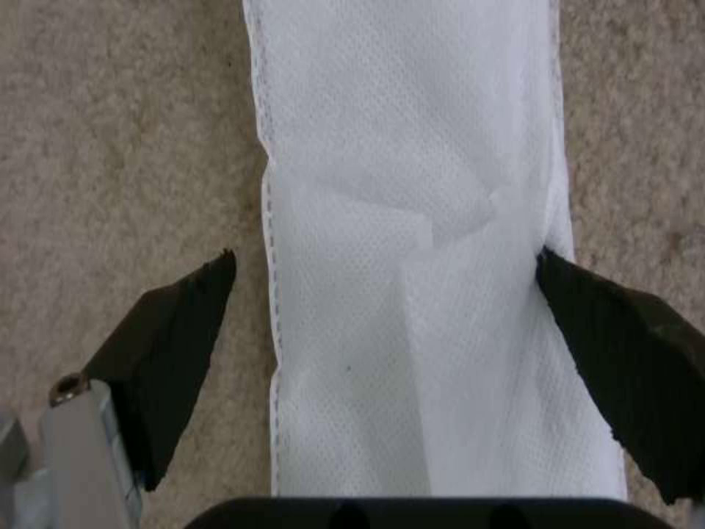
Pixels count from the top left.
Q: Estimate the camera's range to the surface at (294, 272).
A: 126 mm.
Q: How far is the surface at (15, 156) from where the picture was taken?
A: 127 mm.
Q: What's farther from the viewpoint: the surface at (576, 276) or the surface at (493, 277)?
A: The surface at (493, 277).
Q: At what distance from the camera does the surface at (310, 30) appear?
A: 122 mm.
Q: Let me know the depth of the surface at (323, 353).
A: 127 mm.
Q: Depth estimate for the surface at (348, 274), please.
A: 124 mm.
